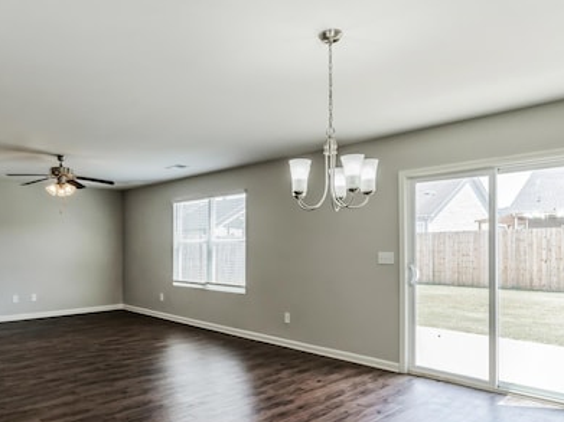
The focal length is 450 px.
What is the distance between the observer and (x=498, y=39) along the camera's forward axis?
2775 millimetres

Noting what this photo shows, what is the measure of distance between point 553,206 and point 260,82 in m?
2.63

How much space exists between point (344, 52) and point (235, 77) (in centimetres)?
75

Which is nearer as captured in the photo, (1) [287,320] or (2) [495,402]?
(2) [495,402]

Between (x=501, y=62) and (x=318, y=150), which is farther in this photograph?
(x=318, y=150)

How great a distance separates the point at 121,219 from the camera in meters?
8.70

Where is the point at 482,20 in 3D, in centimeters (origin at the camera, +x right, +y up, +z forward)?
(100, 96, 254)

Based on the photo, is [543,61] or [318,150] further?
[318,150]

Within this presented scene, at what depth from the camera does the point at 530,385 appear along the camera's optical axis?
13.4ft

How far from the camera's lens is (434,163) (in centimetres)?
463

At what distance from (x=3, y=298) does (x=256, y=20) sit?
22.6 ft

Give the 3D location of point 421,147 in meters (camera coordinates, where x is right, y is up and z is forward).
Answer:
(1.34, 0.61, 4.74)

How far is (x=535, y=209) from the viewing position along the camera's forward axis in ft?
13.5

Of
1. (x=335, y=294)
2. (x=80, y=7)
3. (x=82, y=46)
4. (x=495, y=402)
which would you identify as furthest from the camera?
(x=335, y=294)

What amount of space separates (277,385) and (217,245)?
313cm

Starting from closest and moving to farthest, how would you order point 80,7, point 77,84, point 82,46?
point 80,7 → point 82,46 → point 77,84

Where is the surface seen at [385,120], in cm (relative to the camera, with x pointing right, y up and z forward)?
(92, 82, 437)

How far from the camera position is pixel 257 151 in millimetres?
5558

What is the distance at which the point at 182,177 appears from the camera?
7366mm

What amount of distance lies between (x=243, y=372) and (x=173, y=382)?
741 mm

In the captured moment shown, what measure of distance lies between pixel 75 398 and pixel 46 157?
320 cm

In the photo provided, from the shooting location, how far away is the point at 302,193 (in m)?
2.96

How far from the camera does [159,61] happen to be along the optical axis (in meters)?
2.80
